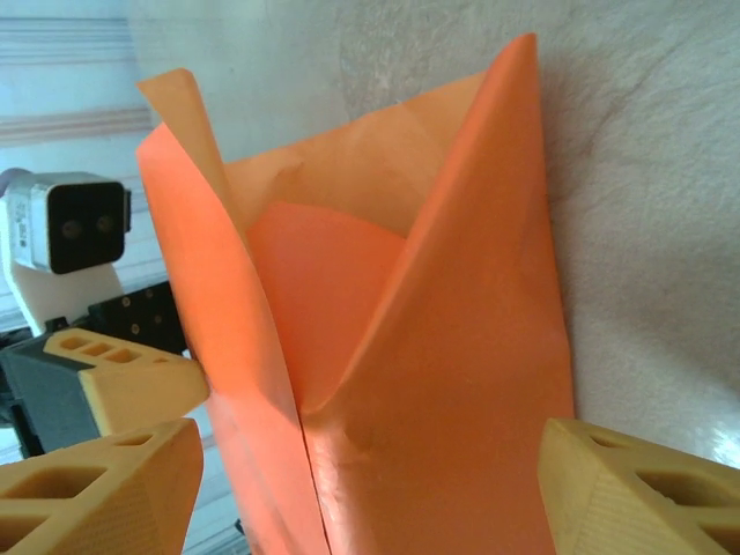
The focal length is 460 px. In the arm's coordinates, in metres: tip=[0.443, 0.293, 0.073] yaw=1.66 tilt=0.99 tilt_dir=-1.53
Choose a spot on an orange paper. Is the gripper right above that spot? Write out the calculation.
Orange paper: at (399, 334)
Going straight down, the gripper lands at: (370, 439)
Gap right in the picture ≈ 0.003 m
Gap up in the picture ≈ 0.025 m
Picture right, in the arm's axes = (cos(yaw), sin(yaw)) = (cos(1.66), sin(1.66)) = (-0.089, 0.996)
Picture up, in the arm's axes = (-sin(yaw), cos(yaw)) = (-0.996, -0.089)
Move = gap right * picture right + gap up * picture up = 0.003 * (-0.089, 0.996) + 0.025 * (-0.996, -0.089) = (-0.025, 0.001) m
Goal = tip + move = (0.443, 0.293) + (-0.025, 0.001) = (0.418, 0.294) m
Length of the move = sqrt((-0.025)^2 + 0.001^2) = 0.025 m
Lined up (within 0.02 m)? 0.025 >= 0.02, so no
